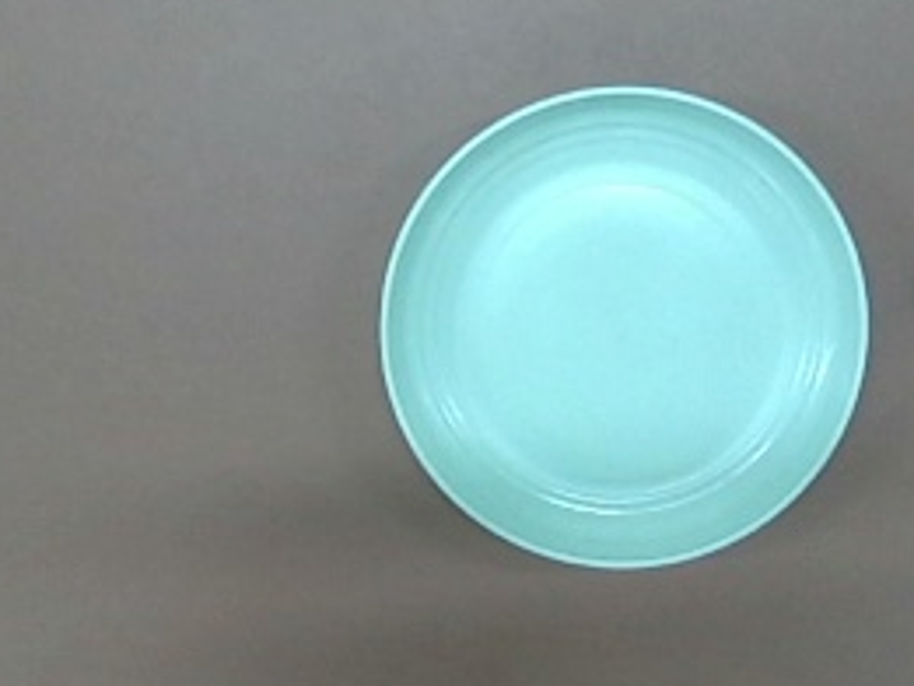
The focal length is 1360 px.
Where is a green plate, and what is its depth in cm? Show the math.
Position in the image: (628, 285)
Endpoints: (383, 327), (866, 327)
Apparent size = 866 - 383 = 483 px
Physical size ≈ 19.5 cm
Distance from the camera = focal length * physical size / apparent size = 1360 * 19.5 / 483 = 54.9 cm
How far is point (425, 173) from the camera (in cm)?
57.1
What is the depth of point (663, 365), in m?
0.568
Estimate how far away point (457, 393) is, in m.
0.568
